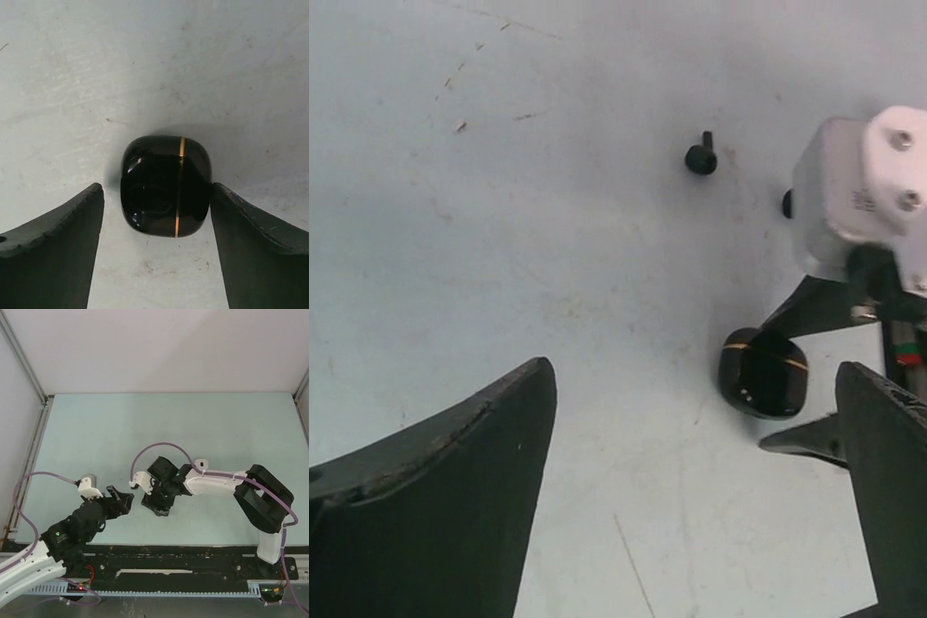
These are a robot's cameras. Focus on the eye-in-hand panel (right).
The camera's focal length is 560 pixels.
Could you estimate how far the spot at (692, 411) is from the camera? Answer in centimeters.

27.6 centimeters

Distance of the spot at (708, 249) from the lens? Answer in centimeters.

30.4 centimeters

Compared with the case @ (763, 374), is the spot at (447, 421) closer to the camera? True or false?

true

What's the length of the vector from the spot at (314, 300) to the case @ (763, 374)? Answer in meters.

0.196 meters

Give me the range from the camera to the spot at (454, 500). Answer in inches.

3.7 inches

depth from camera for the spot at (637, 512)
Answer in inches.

9.9 inches

